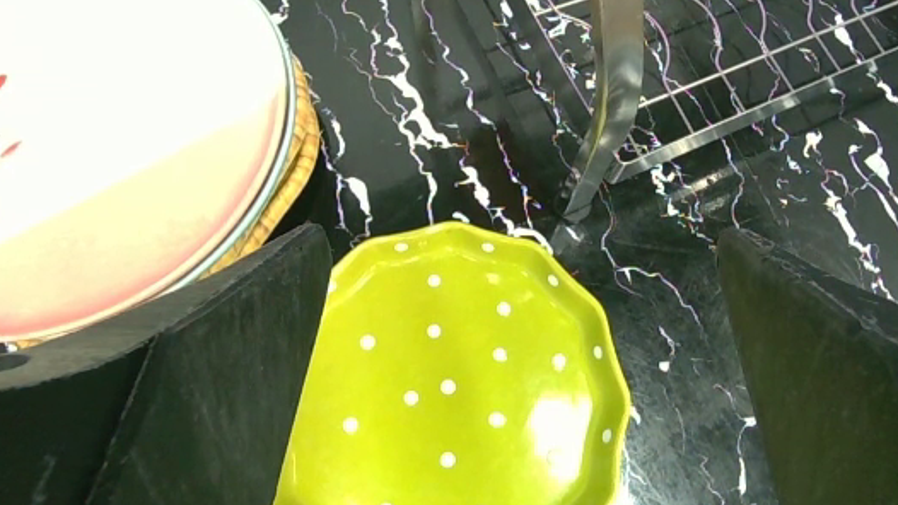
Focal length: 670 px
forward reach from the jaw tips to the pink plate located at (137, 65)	166 millimetres
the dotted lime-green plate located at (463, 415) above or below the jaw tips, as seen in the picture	below
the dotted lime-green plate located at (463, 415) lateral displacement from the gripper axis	left 38 millimetres
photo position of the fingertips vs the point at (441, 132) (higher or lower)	lower
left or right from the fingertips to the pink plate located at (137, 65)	left
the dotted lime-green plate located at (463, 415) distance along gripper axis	46 millimetres
